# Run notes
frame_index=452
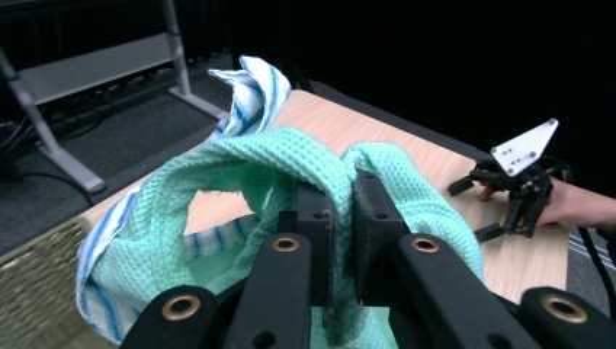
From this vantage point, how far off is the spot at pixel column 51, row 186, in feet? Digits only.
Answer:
4.4
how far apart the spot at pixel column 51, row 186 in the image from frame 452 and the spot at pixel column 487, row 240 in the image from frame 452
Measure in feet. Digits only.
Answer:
5.4
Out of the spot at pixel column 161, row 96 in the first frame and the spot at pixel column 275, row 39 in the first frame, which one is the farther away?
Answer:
spot at pixel column 161, row 96 in the first frame
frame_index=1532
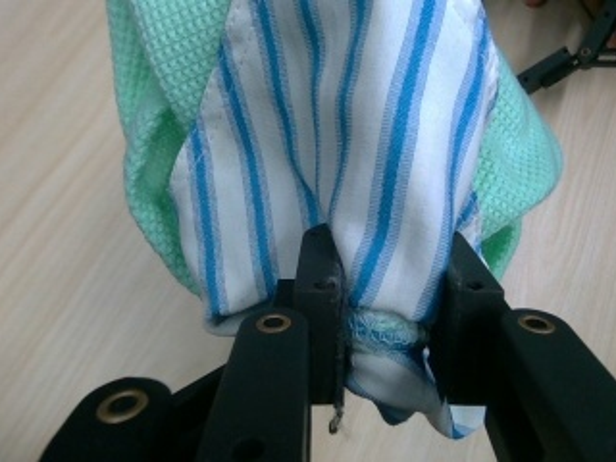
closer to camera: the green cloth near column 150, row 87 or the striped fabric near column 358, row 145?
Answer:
striped fabric
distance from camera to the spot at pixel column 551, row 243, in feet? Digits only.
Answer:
0.8
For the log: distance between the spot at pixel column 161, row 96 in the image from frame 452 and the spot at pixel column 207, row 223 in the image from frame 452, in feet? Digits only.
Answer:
5.8
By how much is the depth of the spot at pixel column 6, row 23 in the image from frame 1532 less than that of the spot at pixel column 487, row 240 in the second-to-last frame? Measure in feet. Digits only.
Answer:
0.5
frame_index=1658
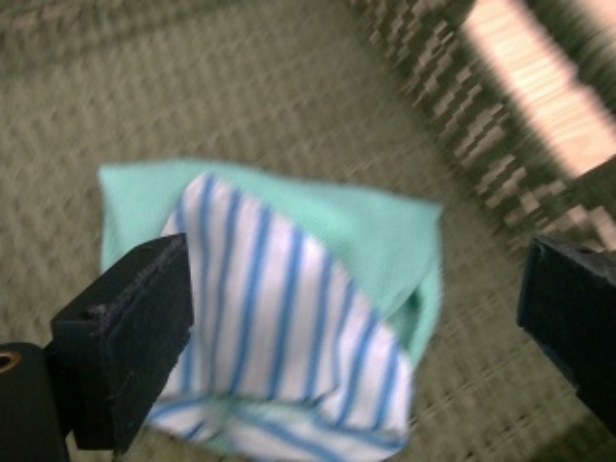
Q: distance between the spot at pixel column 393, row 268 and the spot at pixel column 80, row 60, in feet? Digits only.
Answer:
0.7
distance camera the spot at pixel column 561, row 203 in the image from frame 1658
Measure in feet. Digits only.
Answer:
0.6
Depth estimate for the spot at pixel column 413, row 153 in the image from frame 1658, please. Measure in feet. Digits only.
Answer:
0.8
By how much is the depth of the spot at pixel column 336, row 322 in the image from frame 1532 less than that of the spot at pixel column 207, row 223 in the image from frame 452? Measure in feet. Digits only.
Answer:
1.2
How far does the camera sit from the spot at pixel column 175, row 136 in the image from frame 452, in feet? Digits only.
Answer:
5.5
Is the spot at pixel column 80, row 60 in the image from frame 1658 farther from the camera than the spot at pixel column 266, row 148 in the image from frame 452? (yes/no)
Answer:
yes
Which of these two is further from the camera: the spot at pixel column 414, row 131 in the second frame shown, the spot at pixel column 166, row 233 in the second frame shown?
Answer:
spot at pixel column 166, row 233 in the second frame shown
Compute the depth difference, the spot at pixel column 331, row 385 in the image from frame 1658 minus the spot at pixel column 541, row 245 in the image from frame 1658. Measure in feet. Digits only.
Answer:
0.3
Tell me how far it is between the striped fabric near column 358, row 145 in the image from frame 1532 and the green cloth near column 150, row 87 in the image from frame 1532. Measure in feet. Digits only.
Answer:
0.2
